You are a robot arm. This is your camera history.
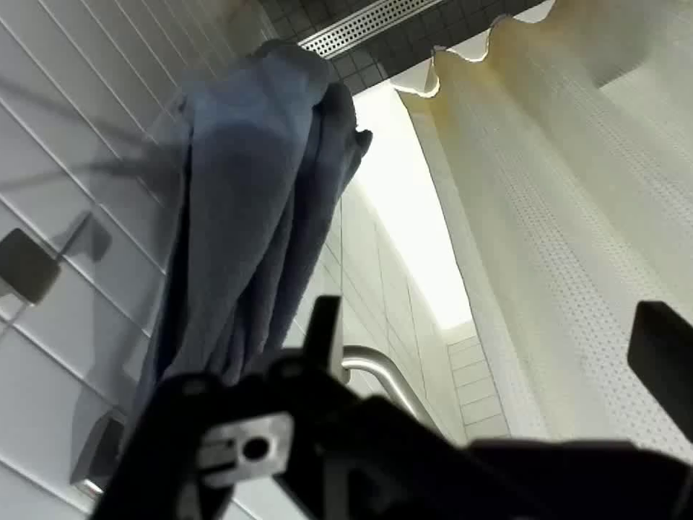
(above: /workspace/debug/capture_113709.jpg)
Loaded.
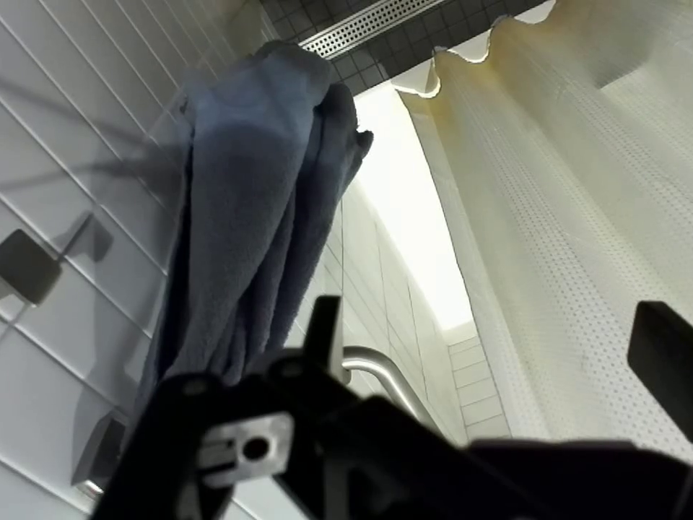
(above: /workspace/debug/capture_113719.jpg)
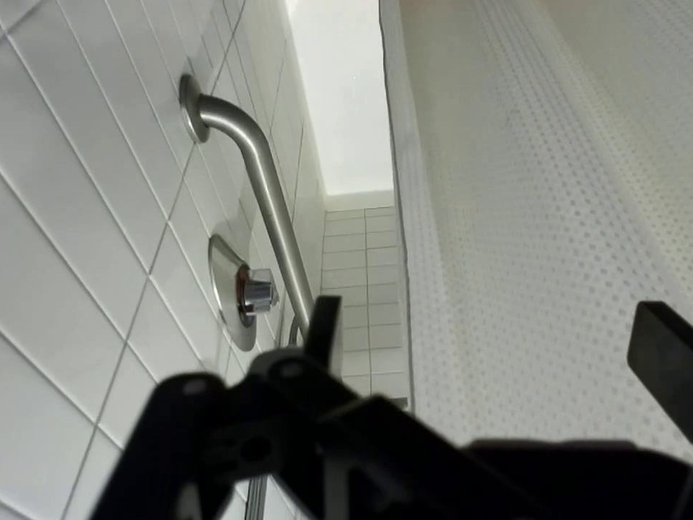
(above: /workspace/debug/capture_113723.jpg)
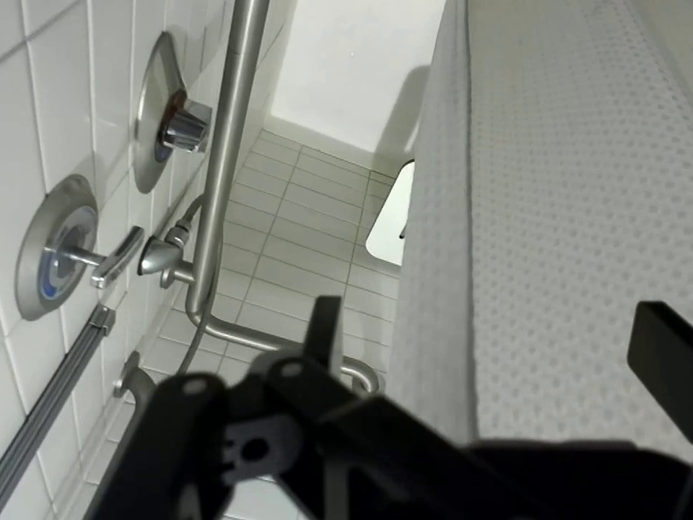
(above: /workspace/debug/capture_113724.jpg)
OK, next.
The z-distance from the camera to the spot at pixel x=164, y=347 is 107.6cm.
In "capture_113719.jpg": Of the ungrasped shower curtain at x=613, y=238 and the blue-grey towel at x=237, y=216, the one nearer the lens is the blue-grey towel.
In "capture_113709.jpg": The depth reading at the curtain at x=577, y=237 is 66.7cm.
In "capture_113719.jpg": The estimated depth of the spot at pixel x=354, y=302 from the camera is 108.8cm.
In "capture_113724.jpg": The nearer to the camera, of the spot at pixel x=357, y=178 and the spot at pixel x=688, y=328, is the spot at pixel x=688, y=328.
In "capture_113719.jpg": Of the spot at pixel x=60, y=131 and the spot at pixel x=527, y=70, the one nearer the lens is the spot at pixel x=60, y=131.
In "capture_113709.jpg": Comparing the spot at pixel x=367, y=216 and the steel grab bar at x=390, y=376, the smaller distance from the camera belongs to the steel grab bar at x=390, y=376.
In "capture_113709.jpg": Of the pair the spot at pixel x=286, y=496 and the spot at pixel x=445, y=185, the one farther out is the spot at pixel x=445, y=185.
